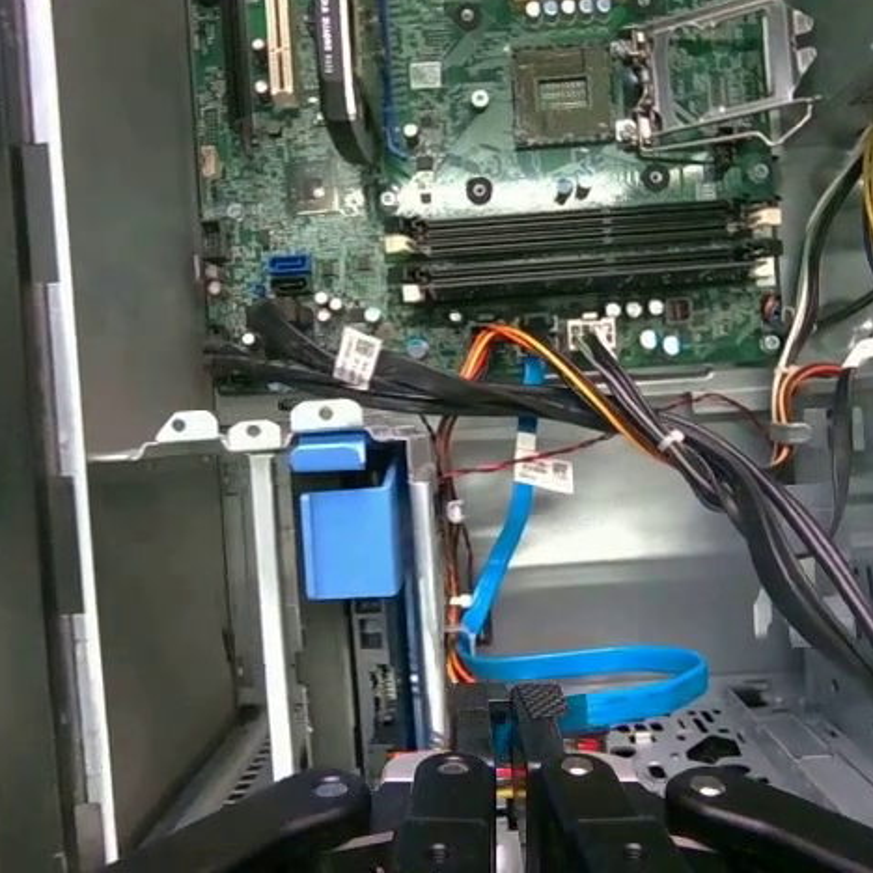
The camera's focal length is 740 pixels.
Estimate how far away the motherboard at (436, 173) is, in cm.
31.7
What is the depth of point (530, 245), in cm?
30.9
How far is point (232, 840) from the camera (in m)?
0.095
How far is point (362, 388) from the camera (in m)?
0.259
